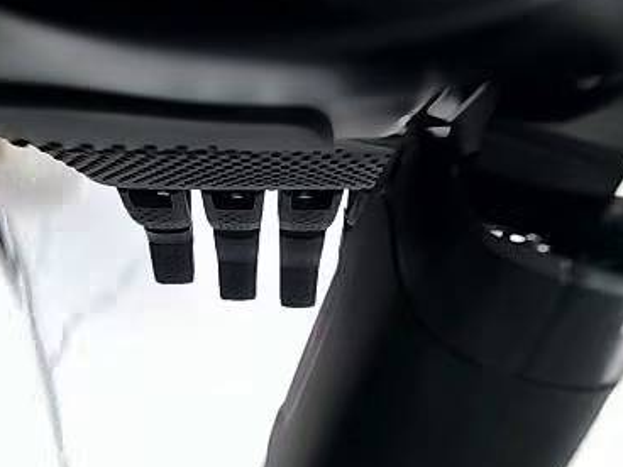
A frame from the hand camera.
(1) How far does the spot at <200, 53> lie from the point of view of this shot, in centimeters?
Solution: 5.5 centimeters
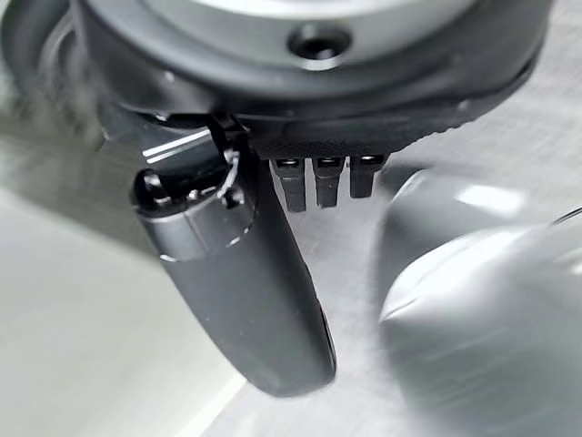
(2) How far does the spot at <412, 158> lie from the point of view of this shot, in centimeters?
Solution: 55.0 centimeters
